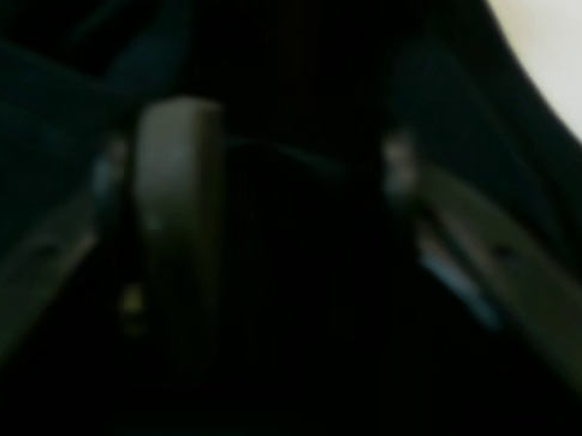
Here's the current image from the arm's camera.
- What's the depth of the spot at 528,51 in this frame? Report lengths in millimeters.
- 146 mm.
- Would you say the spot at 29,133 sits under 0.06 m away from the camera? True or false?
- False.
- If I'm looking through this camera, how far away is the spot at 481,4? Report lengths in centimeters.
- 14.2 cm.
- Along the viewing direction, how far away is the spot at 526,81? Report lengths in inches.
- 5.6 in.
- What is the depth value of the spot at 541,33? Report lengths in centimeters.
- 14.9 cm.
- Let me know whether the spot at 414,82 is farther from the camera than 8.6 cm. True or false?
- True.
